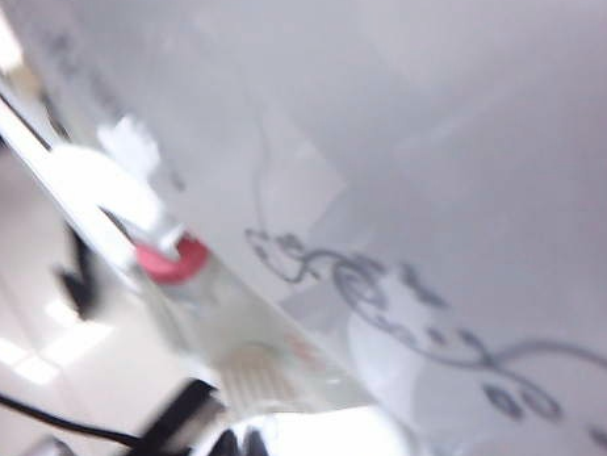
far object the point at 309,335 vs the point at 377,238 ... the point at 309,335
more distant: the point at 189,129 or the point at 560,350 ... the point at 189,129
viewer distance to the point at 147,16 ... 0.086 m
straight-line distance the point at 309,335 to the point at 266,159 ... 0.051 m
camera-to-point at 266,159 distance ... 0.087 m
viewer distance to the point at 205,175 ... 0.111 m
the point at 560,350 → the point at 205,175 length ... 0.069 m
